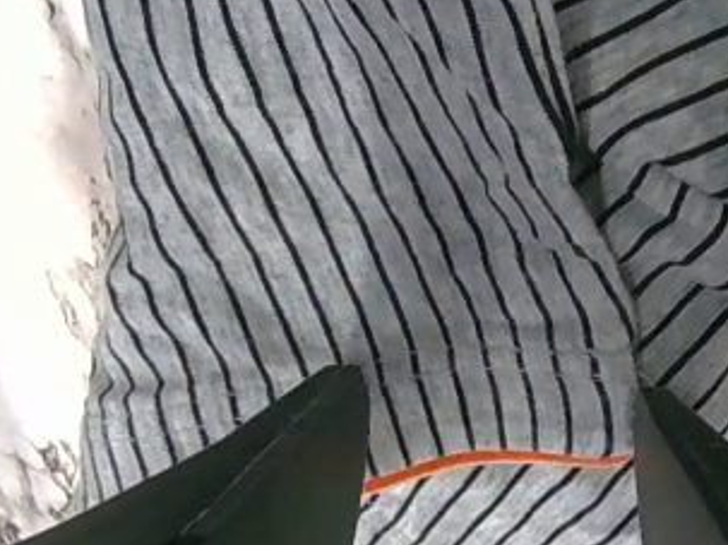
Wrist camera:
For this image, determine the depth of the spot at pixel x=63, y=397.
about 8.6 inches
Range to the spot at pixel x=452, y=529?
about 7.3 inches
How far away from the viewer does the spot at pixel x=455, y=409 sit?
about 6.3 inches
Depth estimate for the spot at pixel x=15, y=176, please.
about 7.5 inches
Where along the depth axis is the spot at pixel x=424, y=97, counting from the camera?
about 5.4 inches
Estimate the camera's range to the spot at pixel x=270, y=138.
about 6.0 inches
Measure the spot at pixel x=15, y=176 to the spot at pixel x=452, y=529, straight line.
about 4.2 inches
